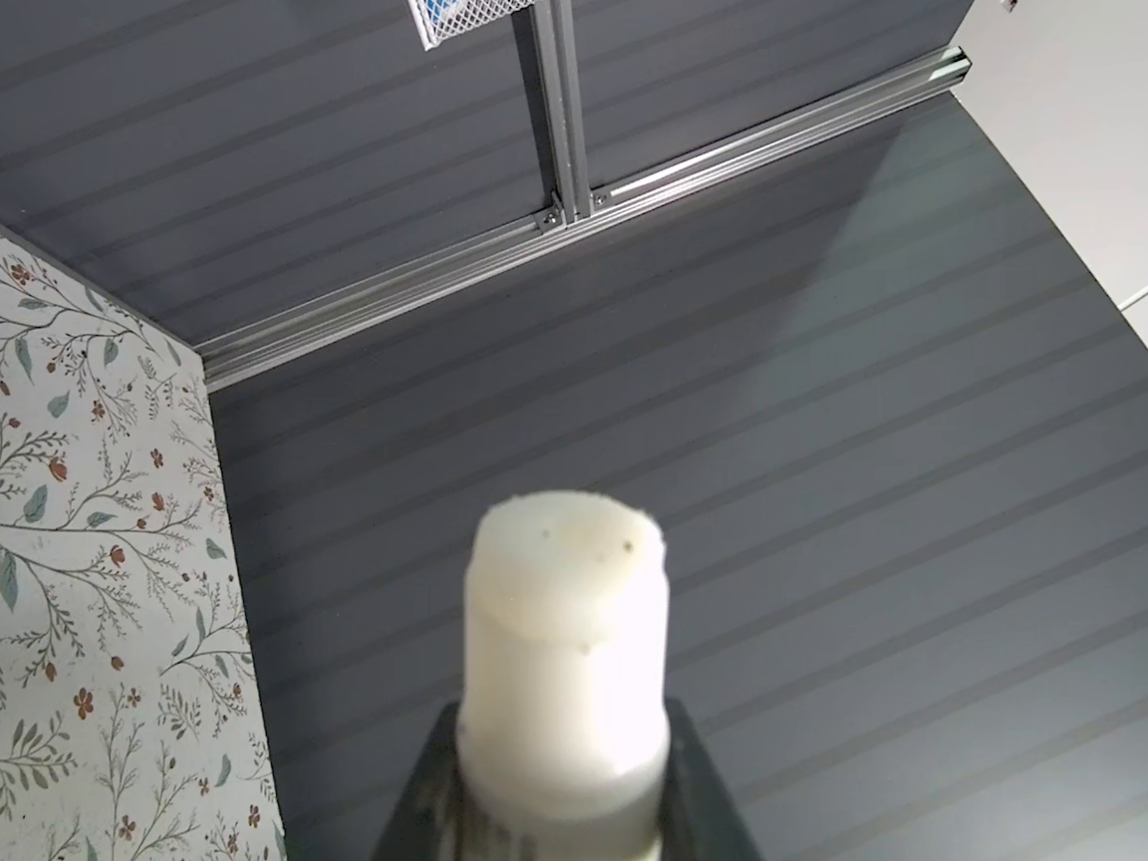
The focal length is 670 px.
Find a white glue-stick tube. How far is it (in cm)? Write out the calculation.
Position in the image: (562, 709)
Edges: (458, 723), (668, 723)
Size in the image = 668 - 458 = 210 px
Physical size ≈ 2.3 cm
Depth = focal length · physical size / size in the image = 670 · 2.3 / 210 = 7.3 cm
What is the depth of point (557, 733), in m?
0.07
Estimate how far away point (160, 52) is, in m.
0.46
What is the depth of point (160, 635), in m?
0.52
